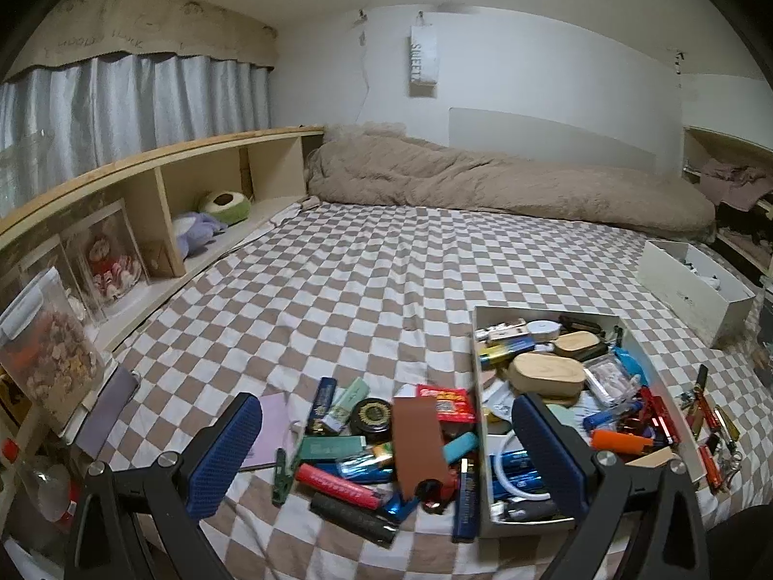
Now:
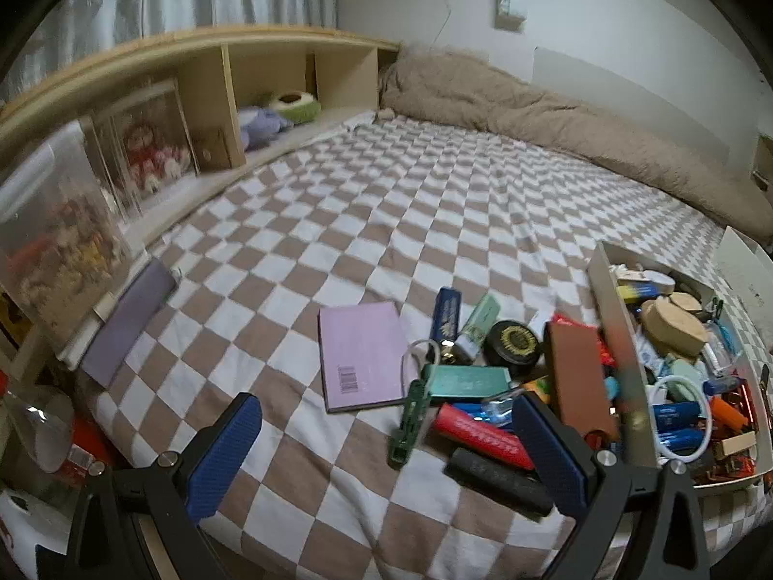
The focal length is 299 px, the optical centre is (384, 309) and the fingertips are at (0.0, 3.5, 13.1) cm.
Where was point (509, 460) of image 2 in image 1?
[354, 501]
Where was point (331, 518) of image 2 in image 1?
[239, 537]
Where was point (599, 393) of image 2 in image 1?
[435, 451]
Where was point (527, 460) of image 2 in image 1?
[371, 501]
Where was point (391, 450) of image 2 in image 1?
[273, 494]
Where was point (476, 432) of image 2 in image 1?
[326, 482]
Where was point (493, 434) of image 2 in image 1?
[341, 484]
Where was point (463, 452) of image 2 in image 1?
[318, 496]
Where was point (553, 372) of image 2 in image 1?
[392, 438]
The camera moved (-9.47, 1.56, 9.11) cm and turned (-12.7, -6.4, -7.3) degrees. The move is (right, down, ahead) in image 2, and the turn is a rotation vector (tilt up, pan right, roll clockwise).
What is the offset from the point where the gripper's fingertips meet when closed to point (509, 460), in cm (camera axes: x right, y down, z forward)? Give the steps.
Same point in image 1: (354, 501)
Lens distortion: too large to triangulate
Depth ≈ 15.5 cm
Right of the camera ≈ 7.7 cm
Down from the camera ≈ 9.2 cm
Offset = (right, down, depth) - fingertips = (7.7, 9.2, 15.5) - (0.0, 3.5, 13.1) = (7.7, 5.7, 2.4) cm
Between the fingers? no
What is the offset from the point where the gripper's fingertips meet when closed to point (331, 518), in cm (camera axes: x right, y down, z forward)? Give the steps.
Same point in image 1: (239, 537)
Lens distortion: too large to triangulate
Depth ≈ 14.2 cm
Right of the camera ≈ -3.1 cm
Down from the camera ≈ 12.2 cm
Offset = (right, down, depth) - fingertips = (-3.1, 12.2, 14.2) - (0.0, 3.5, 13.1) = (-3.1, 8.7, 1.1) cm
Between the fingers? no
